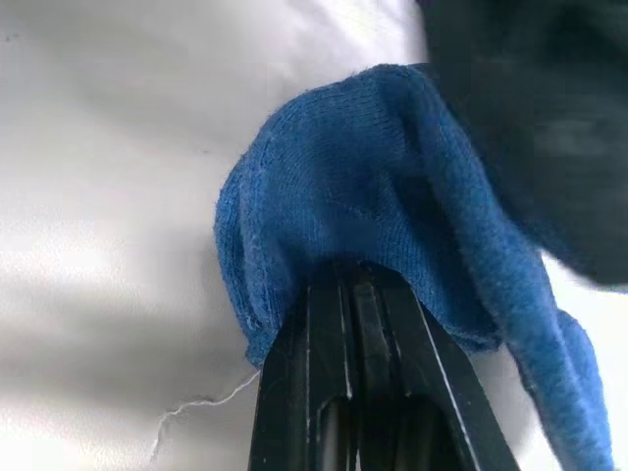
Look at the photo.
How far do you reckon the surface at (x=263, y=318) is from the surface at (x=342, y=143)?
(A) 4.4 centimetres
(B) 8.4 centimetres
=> A
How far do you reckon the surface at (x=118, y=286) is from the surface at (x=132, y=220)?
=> 1.7 centimetres.
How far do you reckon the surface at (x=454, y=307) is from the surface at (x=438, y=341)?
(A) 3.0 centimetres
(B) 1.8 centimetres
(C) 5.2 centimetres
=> A
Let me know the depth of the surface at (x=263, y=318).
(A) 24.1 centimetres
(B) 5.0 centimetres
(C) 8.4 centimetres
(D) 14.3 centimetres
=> C
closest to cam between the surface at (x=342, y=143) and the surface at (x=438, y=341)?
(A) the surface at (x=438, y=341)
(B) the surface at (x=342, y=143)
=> A
